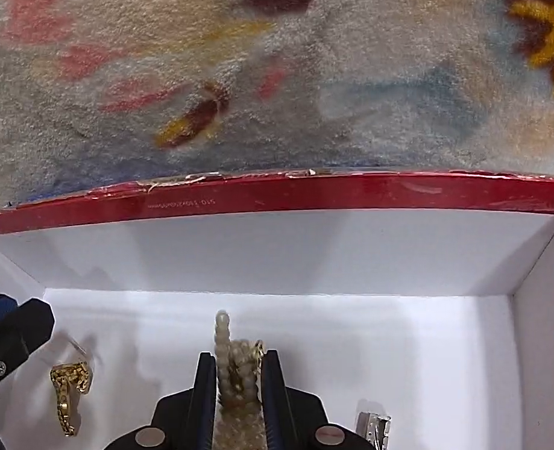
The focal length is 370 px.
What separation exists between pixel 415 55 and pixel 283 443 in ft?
0.510

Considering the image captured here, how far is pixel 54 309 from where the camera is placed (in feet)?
0.753

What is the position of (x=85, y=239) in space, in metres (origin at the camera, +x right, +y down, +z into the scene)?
(-0.099, 0.006, 0.177)

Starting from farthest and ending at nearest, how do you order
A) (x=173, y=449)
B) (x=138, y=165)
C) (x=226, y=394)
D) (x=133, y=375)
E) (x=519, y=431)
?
(x=138, y=165) → (x=133, y=375) → (x=519, y=431) → (x=226, y=394) → (x=173, y=449)

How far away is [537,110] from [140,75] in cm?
19.2

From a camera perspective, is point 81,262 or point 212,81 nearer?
point 212,81

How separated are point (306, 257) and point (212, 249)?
0.043 meters

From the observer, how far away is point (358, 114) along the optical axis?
0.181 meters

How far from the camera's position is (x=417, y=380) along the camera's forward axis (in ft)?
0.520

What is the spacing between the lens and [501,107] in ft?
0.500

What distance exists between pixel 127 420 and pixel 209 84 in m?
0.180

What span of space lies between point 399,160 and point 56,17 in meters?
0.191

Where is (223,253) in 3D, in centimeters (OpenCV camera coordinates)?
(-2.5, 1.3, 17.1)

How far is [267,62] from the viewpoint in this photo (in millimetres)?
154

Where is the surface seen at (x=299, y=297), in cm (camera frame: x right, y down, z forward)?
(1.2, 3.8, 19.6)

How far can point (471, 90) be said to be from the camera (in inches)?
5.98

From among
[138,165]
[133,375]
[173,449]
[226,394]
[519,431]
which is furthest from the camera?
[138,165]

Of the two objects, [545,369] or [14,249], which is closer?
[545,369]

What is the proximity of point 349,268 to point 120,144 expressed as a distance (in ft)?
0.474

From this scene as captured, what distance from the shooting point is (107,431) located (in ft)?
0.552

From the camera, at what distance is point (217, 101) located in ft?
0.570

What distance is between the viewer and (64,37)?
13.5 cm

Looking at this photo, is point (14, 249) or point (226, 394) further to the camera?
point (14, 249)
